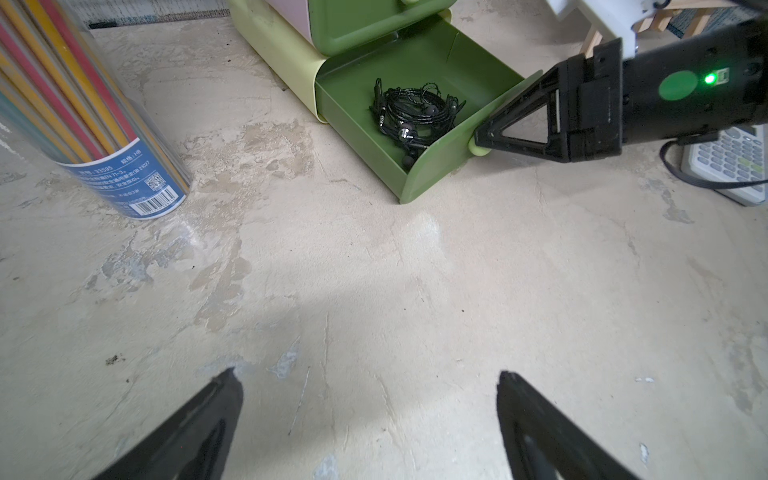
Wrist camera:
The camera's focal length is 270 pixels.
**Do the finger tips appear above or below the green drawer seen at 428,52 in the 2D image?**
below

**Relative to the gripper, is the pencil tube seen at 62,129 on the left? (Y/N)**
Y

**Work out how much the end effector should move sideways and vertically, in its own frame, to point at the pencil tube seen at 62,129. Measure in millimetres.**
185 millimetres to the left; 68 millimetres up

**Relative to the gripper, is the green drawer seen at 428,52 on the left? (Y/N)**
N

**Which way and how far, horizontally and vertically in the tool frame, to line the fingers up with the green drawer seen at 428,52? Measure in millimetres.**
76 millimetres to the right; 127 millimetres up

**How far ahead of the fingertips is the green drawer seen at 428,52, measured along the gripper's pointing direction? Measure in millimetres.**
362 millimetres

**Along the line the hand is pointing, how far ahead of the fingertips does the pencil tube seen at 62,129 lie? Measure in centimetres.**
11 centimetres

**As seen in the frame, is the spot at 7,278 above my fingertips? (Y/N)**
Y

